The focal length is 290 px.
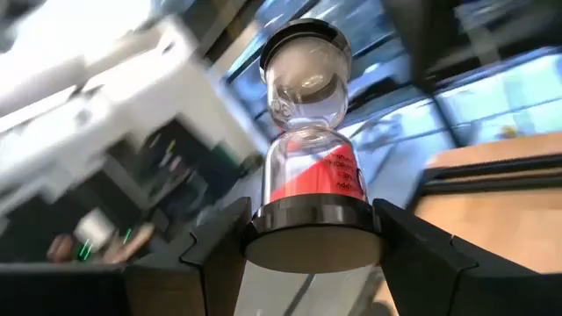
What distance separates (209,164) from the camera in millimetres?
3711

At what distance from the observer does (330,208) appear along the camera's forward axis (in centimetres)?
7.8

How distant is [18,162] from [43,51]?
3.782 ft

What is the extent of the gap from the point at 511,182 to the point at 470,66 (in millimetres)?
474

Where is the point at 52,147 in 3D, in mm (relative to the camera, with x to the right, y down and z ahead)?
(-2451, -147, 2977)

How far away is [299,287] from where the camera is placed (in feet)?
6.625

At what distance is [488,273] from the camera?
0.184ft

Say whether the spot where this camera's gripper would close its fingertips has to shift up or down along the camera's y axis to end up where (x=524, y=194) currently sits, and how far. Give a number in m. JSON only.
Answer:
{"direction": "down", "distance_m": 0.041}

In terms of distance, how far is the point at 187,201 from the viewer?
3.444 metres

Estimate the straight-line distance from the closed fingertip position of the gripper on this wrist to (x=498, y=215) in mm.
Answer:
546

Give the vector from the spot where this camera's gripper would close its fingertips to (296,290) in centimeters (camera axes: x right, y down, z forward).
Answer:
(8.0, 89.9, 190.2)

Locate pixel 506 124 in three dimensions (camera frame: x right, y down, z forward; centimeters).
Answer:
(164.6, -27.1, 207.9)

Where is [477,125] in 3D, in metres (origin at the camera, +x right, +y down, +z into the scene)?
(1.536, -0.277, 2.234)

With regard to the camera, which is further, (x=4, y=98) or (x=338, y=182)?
(x=4, y=98)

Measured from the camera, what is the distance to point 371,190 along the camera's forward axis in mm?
2507

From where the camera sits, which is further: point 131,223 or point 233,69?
point 233,69

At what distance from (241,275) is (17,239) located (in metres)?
3.577

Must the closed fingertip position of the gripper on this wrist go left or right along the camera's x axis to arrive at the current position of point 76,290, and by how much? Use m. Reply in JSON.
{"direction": "left", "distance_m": 0.036}

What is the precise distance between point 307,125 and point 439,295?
77 mm

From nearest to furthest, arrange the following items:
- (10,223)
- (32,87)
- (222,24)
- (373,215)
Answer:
(373,215) → (10,223) → (32,87) → (222,24)

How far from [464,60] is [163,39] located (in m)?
3.946

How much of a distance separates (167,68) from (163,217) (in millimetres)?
1971

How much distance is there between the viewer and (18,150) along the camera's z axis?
9.330 feet

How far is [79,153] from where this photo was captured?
3.078 meters

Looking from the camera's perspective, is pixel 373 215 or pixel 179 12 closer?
pixel 373 215

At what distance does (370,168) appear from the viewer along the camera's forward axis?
289.3 centimetres

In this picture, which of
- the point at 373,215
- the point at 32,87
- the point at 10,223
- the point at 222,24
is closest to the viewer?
the point at 373,215
